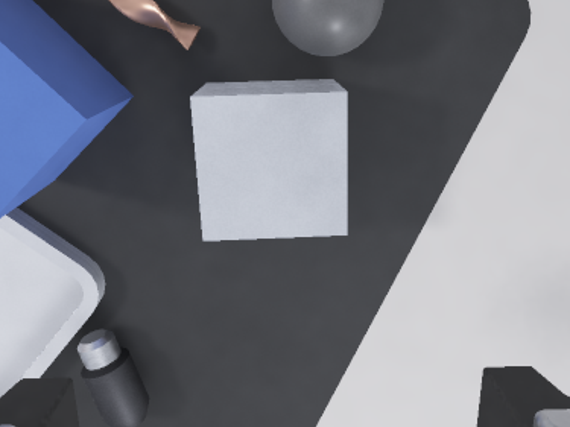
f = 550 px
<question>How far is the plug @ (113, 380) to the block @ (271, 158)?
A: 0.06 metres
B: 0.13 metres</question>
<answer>B</answer>
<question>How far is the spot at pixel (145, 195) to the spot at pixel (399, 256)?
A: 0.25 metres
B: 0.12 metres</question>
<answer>B</answer>
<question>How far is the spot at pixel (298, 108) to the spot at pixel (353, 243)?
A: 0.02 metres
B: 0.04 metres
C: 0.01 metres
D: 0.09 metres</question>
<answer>D</answer>
